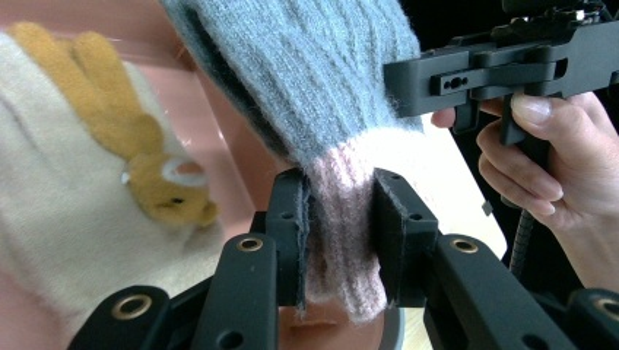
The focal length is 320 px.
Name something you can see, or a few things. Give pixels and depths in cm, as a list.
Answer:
- pink cuff (343, 241): 9.5 cm
- cream glove (64, 197): 13.2 cm

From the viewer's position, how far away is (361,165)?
0.10 m

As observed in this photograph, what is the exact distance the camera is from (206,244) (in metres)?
0.17

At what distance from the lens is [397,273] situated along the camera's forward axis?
3.12 inches

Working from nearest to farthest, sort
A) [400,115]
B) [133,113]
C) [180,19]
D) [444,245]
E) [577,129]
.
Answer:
[444,245]
[180,19]
[400,115]
[577,129]
[133,113]

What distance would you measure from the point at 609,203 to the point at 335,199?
19.5 cm

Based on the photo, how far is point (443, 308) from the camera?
0.07 metres

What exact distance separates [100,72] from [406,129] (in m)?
0.17

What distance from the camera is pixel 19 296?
0.483 ft

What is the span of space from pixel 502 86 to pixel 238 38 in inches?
4.81

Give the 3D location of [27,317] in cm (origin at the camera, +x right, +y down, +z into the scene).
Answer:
(-13.1, 6.6, 14.6)

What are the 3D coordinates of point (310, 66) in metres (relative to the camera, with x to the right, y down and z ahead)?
(0.000, -0.034, 0.098)

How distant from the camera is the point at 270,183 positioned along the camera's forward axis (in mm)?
236

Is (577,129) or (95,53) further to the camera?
(95,53)

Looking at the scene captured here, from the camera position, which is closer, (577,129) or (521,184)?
(577,129)

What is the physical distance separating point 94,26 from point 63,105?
8.7cm

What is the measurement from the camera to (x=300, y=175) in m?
0.10

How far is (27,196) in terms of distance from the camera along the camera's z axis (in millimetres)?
127
